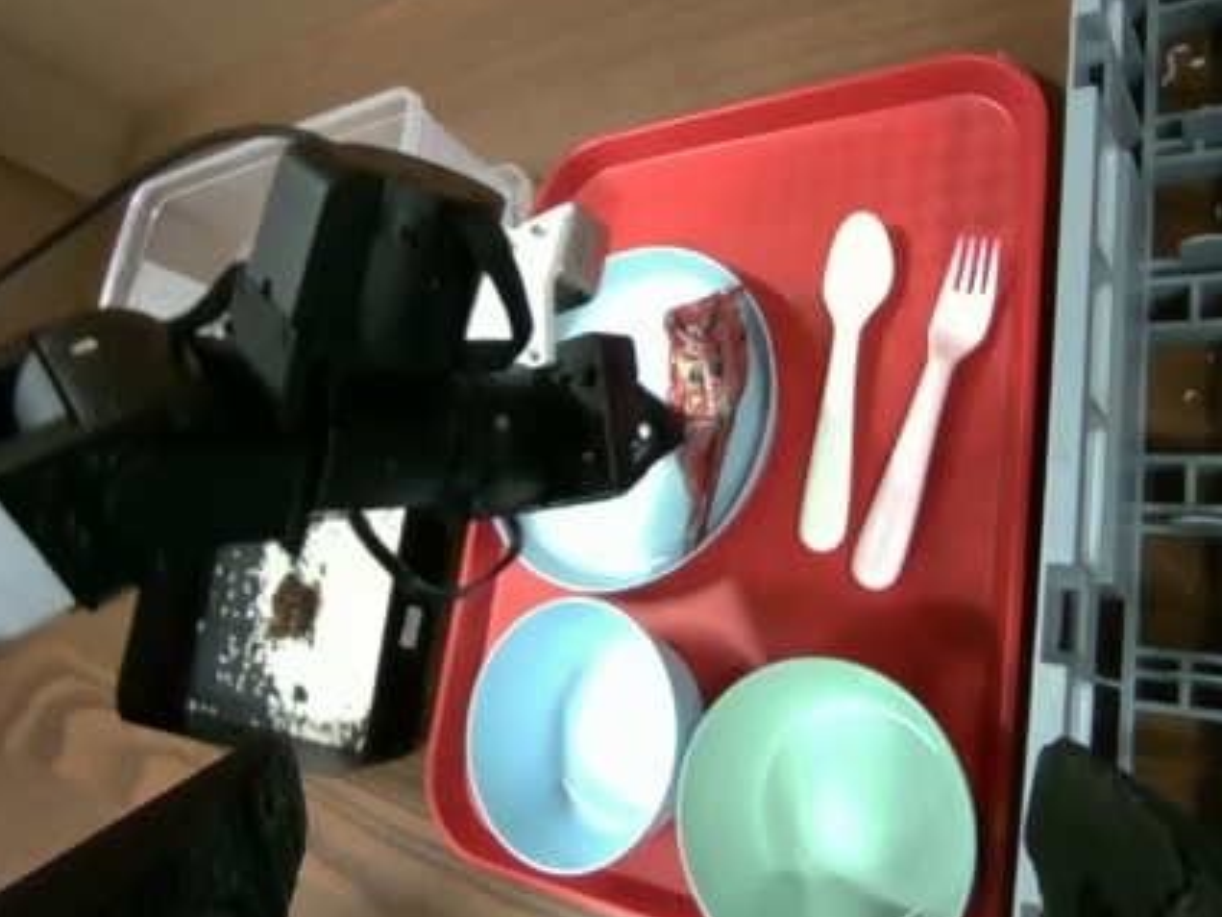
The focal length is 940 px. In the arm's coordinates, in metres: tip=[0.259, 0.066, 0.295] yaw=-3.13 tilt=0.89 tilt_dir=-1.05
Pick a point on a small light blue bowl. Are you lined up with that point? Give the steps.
Small light blue bowl: at (589, 693)
Going straight down, the gripper lands at: (1093, 763)
Offset right in the picture ≈ -0.231 m
Offset up in the picture ≈ 0.031 m
Picture right, in the arm's axes = (cos(yaw), sin(yaw)) = (cos(-3.13), sin(-3.13)) = (-1.000, -0.012)
Picture up, in the arm's axes = (-sin(yaw), cos(yaw)) = (0.012, -1.000)
Move = offset right × picture right + offset up × picture up = -0.231 × (-1.000, -0.012) + 0.031 × (0.012, -1.000) = (0.231, -0.028) m
Goal = tip + move = (0.259, 0.066) + (0.231, -0.028) = (0.490, 0.038) m
Distance to move = √(0.231² + (-0.028)²) = 0.233 m
Lined up (within 0.02 m)? 0.233 ≥ 0.02, so no
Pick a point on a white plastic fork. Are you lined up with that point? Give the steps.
White plastic fork: at (966, 304)
Going straight down, the gripper lands at: (1093, 763)
Offset right in the picture ≈ -0.028 m
Offset up in the picture ≈ 0.189 m
Picture right, in the arm's axes = (cos(yaw), sin(yaw)) = (cos(-3.13), sin(-3.13)) = (-1.000, -0.012)
Picture up, in the arm's axes = (-sin(yaw), cos(yaw)) = (0.012, -1.000)
Move = offset right × picture right + offset up × picture up = -0.028 × (-1.000, -0.012) + 0.189 × (0.012, -1.000) = (0.030, -0.189) m
Goal = tip + move = (0.259, 0.066) + (0.030, -0.189) = (0.289, -0.123) m
Distance to move = √(0.030² + (-0.189)²) = 0.191 m
Lined up (within 0.02 m)? 0.191 ≥ 0.02, so no
